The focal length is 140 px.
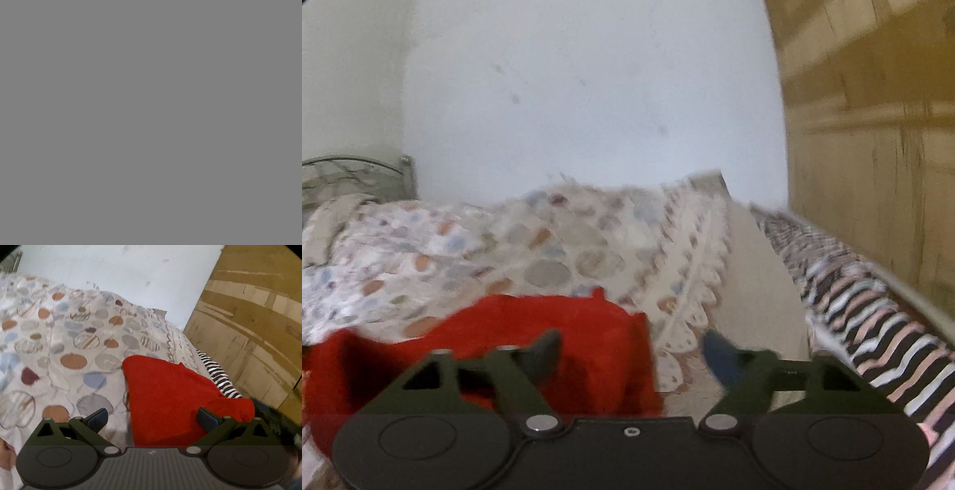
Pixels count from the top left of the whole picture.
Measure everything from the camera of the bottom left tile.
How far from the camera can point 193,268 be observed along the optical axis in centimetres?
117.5

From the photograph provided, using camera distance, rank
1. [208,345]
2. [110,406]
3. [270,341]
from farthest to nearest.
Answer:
[208,345] > [270,341] > [110,406]

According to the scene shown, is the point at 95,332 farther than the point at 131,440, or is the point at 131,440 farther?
the point at 95,332

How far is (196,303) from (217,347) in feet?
2.39

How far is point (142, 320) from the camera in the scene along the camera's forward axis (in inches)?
24.34

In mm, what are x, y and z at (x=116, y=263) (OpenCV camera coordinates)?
(-363, -1117, 1023)

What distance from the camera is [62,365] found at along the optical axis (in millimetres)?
254

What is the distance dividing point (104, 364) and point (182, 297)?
4.691ft

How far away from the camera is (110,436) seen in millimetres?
188

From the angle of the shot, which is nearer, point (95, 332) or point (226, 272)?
point (95, 332)

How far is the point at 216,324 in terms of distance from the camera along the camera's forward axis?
110.8cm

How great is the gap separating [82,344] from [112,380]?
15.4cm

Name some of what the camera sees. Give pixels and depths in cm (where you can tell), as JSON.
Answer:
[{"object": "small red garment", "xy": [170, 394]}, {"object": "patterned bed cover", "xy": [57, 343], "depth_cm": 30.4}]

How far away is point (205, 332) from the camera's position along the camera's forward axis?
48.67 inches

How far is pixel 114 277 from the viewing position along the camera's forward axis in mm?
1112

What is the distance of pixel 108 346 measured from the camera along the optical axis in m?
0.38

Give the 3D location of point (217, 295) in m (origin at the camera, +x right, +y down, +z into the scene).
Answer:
(0.644, -0.806, 1.125)

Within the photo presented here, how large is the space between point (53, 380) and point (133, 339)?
322mm
